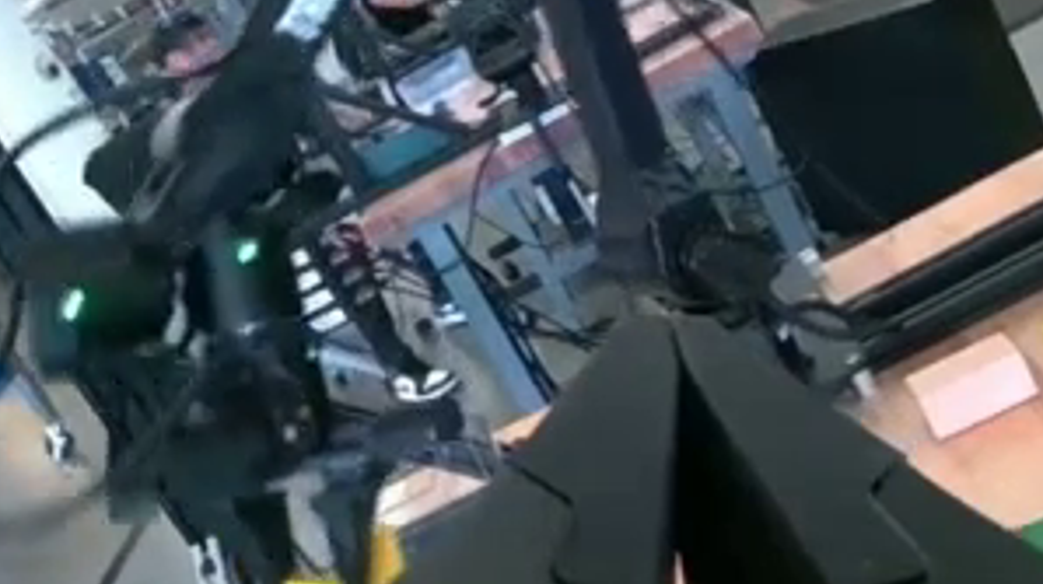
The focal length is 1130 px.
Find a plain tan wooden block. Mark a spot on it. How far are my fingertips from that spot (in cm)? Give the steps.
Where the fingertips would meet: at (685, 356), depth ≈ 10.9 cm
Plain tan wooden block: at (981, 382), depth ≈ 63.4 cm
Ahead = object depth - fingertip depth = 63.4 - 10.9 = 52.5 cm
Right of the fingertips ≈ 21.8 cm
Down from the fingertips ≈ 10.5 cm
Distance = √(ahead² + right² + down²) = √(52.5² + 21.8² + 10.5²) = 57.8 cm
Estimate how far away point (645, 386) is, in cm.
8.5
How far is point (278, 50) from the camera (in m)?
0.570
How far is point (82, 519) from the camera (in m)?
3.772
